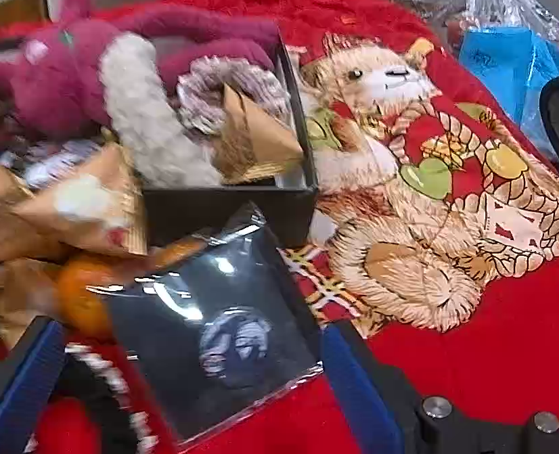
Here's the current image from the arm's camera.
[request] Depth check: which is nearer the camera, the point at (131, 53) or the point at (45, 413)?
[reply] the point at (45, 413)
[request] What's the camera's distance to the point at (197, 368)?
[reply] 5.8 inches
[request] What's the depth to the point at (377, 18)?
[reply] 17.3 inches
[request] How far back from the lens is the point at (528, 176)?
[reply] 9.6 inches
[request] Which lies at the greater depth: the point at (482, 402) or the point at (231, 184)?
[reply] the point at (231, 184)
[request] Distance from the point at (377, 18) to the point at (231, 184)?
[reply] 13.6 inches
